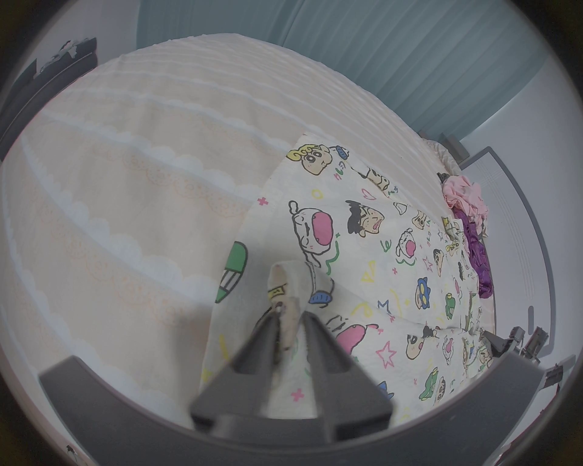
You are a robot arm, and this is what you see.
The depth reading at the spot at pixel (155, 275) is 73 mm.
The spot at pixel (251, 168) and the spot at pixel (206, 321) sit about 119 mm from each other.
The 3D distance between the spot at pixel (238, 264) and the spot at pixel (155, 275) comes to 52 mm.
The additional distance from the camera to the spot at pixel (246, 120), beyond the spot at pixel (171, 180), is 55 mm.
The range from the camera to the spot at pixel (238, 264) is 93 mm.
